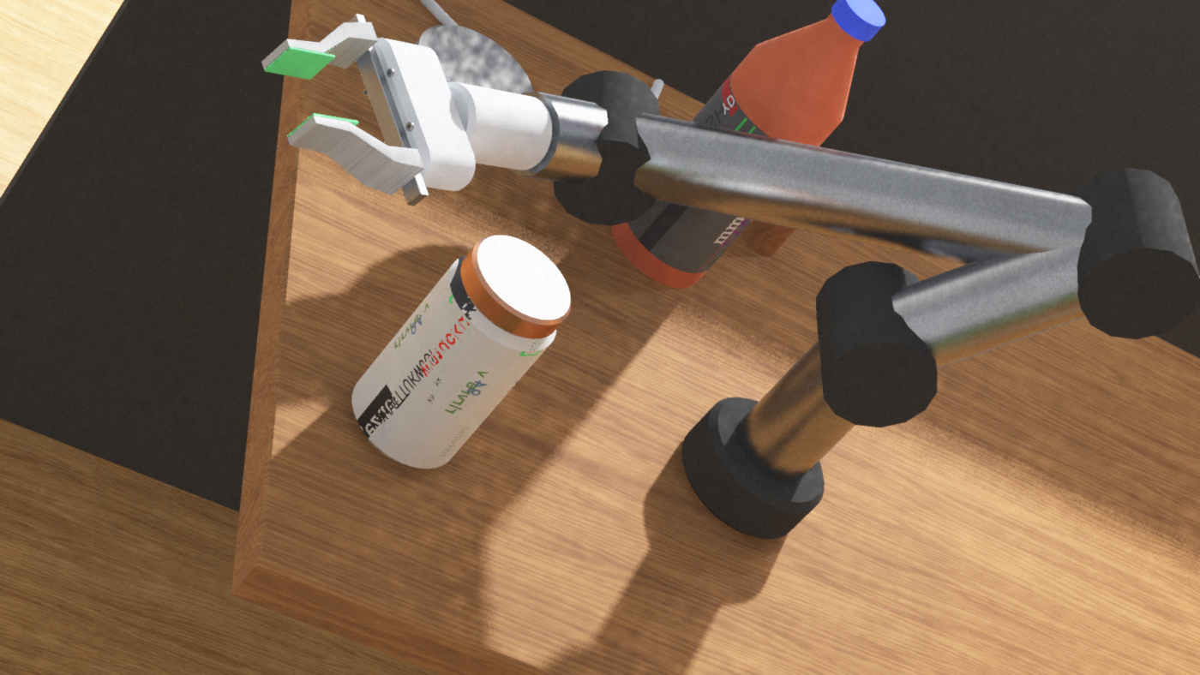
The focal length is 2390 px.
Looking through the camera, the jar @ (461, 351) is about 1.19 meters away.
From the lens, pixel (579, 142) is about 1.36 meters away.
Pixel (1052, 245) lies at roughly 1.28 meters from the camera.
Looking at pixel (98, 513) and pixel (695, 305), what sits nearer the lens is pixel (695, 305).
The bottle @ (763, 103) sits 1.42 meters from the camera.
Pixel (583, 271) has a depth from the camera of 1.46 meters.
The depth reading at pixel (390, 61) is 1.28 meters.
